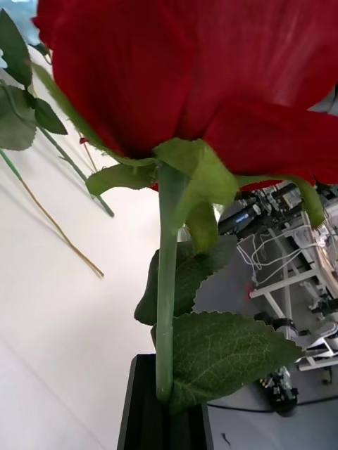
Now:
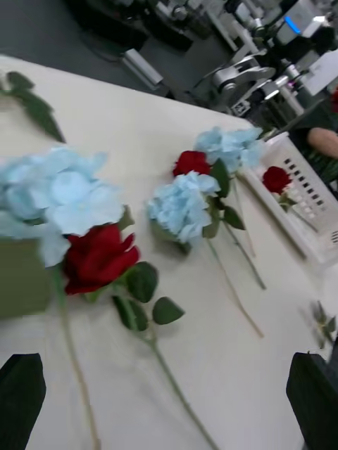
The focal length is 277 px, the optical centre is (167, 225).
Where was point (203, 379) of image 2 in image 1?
out of view
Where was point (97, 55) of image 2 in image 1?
out of view
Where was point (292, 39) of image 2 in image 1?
out of view
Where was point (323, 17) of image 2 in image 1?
out of view
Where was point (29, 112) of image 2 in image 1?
out of view
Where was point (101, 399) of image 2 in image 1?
out of view
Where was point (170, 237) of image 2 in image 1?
out of view
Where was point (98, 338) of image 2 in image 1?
out of view
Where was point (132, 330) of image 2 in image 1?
out of view
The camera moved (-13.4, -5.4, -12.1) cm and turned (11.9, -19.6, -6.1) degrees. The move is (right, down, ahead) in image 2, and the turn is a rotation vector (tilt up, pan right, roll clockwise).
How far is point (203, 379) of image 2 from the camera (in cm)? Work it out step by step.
In image 1: out of view, so can't triangulate
Estimated depth: about 35.1 cm
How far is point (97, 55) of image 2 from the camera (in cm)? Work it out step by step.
In image 1: out of view, so can't triangulate
Estimated depth: about 218.1 cm
